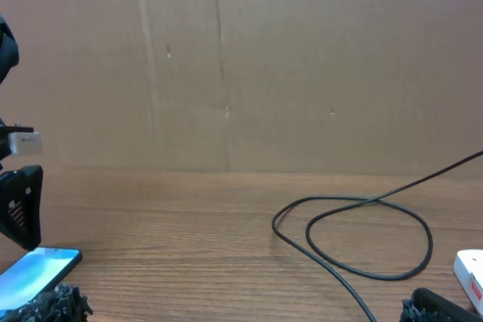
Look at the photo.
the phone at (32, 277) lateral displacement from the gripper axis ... 25.3 centimeters left
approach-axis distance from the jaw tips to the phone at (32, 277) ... 22.8 centimeters
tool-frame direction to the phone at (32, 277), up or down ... down
